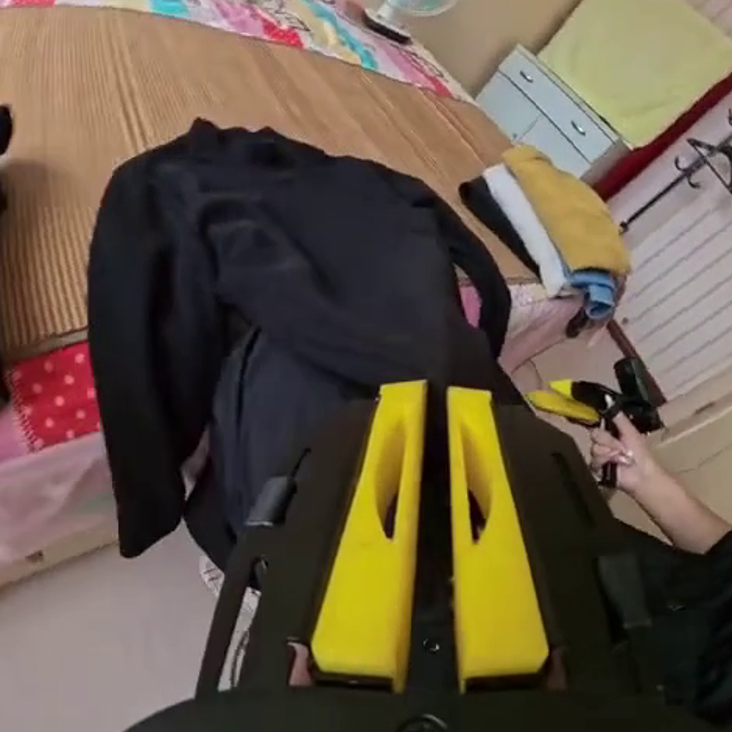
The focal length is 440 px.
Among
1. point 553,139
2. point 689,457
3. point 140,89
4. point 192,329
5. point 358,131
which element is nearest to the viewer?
point 192,329

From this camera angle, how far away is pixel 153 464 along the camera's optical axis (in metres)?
0.51

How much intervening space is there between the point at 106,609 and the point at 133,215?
0.94m

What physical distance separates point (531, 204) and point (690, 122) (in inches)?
101.48

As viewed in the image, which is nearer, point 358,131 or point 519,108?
point 358,131

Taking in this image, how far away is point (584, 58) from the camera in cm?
250.9

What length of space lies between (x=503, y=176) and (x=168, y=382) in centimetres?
102.7

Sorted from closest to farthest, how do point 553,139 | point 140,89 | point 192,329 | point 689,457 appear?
point 192,329 → point 140,89 → point 689,457 → point 553,139

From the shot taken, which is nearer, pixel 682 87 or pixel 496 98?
pixel 682 87

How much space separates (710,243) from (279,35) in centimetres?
315.9

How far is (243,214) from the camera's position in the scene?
1.931 feet

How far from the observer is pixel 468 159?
1.36 m

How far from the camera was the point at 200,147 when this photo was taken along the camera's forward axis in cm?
65.7

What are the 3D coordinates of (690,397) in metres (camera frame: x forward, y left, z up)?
(2.810, -2.541, -0.220)

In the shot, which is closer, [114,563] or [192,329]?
[192,329]

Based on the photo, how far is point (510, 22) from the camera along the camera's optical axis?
2.50 m

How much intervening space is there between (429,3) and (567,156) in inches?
59.22

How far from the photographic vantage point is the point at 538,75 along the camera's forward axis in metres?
2.66

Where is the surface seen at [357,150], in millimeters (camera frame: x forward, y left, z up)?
(1006, 35, 524)

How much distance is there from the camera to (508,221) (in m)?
1.12

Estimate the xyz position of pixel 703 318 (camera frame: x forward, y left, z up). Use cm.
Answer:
(274.7, -260.8, 42.4)

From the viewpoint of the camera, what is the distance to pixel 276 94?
0.98 metres

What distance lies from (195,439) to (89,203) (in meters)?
0.36
